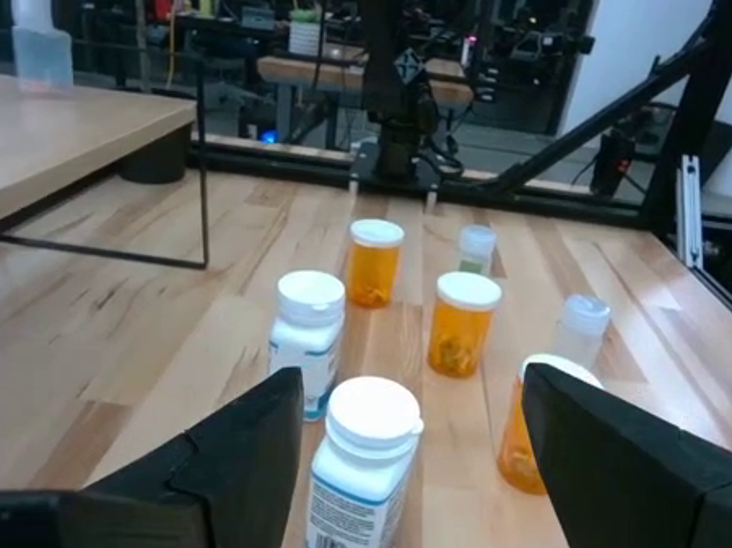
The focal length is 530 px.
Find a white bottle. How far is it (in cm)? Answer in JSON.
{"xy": [376, 425], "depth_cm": 21.3}
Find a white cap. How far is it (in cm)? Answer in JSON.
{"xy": [469, 291], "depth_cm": 36.4}
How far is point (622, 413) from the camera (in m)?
0.080
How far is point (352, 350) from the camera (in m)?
0.403
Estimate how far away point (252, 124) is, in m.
3.167
